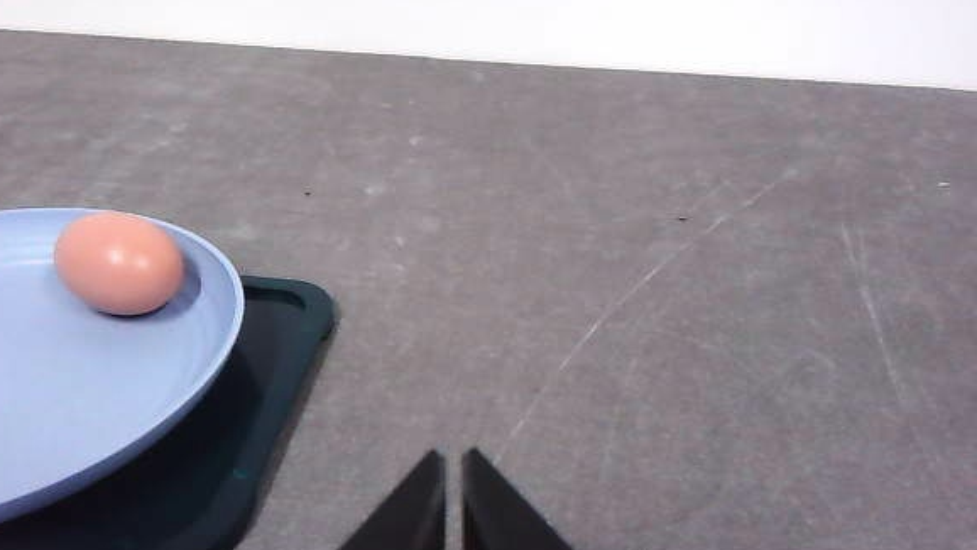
width across the egg = 5.4 centimetres.
line length the tray at x=259, y=395 to the plate at x=14, y=395 = 9.3 centimetres.
the plate distance from viewpoint = 29.7 centimetres.
